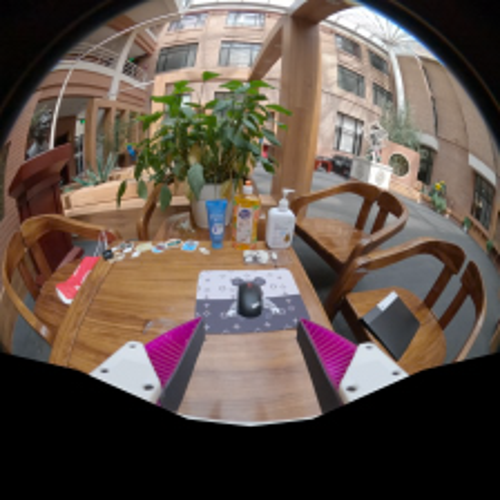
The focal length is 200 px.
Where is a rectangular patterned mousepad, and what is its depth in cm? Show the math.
Pixel: (284, 304)
Edges: (197, 302), (302, 299)
Size in the image = √((302 − 197)² + (302 − 299)²) = 105 px
Real size ≈ 25.3 cm
Distance from the camera = focal length × real size ÷ size in the image = 200 × 25.3 ÷ 105 = 48.2 cm
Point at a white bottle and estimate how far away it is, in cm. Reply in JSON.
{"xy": [280, 226], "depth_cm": 61.5}
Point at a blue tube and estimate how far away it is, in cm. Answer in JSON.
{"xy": [215, 208], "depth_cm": 57.7}
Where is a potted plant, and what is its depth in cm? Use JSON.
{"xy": [213, 146], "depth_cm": 91.9}
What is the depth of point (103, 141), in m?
3.775
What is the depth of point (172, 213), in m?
1.573
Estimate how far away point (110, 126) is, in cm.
370.1
